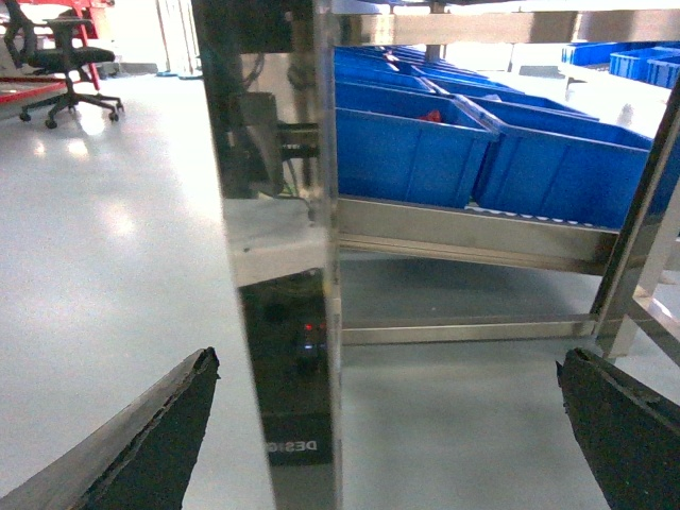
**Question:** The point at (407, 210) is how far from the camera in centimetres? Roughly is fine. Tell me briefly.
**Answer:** Roughly 80 centimeters from the viewpoint.

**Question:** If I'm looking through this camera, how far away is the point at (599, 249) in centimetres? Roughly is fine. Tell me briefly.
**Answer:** 87 centimeters from the camera.

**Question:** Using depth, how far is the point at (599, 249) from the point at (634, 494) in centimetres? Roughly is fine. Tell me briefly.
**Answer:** My estimate is 93 centimeters.

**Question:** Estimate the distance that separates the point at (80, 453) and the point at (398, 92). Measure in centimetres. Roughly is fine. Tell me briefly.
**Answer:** roughly 110 centimeters

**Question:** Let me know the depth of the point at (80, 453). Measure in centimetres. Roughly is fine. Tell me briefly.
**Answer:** About 7 centimeters from the camera.

